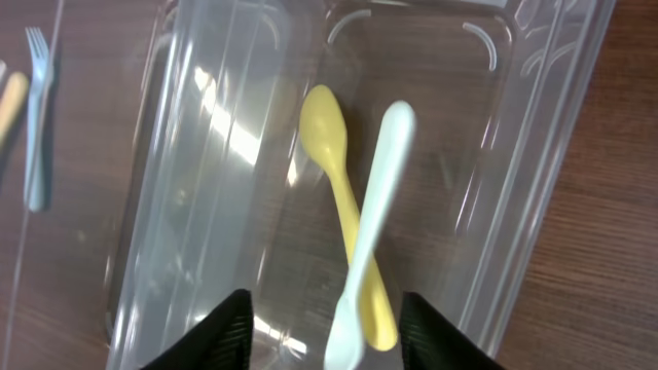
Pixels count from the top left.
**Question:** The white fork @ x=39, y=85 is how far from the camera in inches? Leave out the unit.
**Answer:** 11.6

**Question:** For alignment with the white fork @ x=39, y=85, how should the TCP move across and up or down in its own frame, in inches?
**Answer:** 10.1 left; 1.1 up

